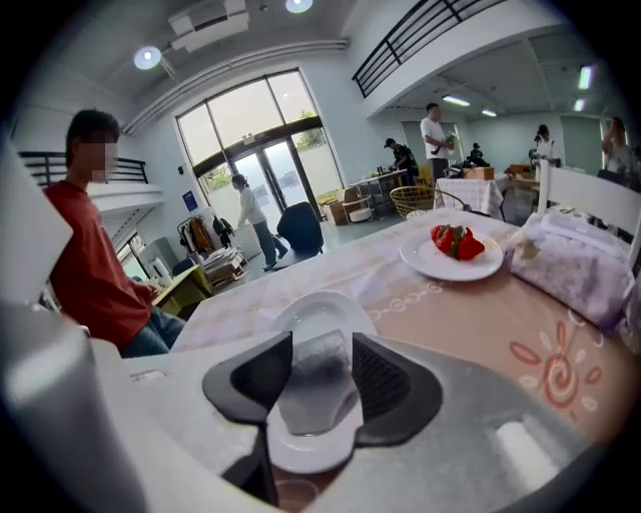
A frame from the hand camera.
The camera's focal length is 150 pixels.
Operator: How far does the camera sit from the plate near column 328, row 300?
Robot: 17.7 cm
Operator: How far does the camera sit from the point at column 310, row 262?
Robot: 30.7 cm
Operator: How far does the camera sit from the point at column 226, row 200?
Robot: 316.4 cm
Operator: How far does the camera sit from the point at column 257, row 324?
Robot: 19.1 cm
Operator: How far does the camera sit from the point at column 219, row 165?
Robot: 286.5 cm
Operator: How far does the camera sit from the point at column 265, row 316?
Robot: 20.1 cm
